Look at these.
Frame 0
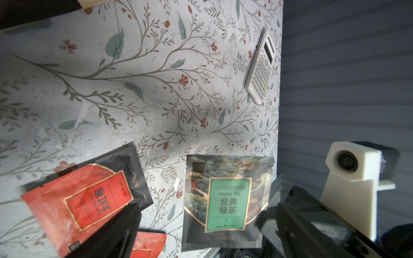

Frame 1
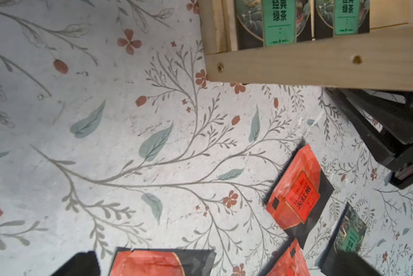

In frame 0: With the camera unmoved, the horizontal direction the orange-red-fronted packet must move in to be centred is right.
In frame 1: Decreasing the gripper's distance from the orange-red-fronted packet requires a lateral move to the right.
